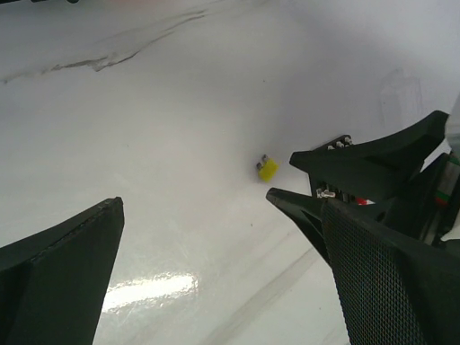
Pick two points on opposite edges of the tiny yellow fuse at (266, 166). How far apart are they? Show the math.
Physical size ≈ 1.8 cm
Edges: (260, 177), (272, 159)
Size in pixels = sqrt((272 - 260)^2 + (177 - 159)^2) = 22 px
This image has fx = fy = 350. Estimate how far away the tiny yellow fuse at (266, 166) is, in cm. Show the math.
Depth = focal length * physical size / size in pixels = 350 * 1.8 / 22 = 28.6 cm
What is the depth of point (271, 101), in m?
0.30
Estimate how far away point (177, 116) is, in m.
0.25
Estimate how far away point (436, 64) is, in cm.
49.8
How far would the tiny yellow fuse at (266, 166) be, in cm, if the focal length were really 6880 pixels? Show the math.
Depth = focal length * physical size / size in pixels = 6880 * 1.8 / 22 = 562.9 cm
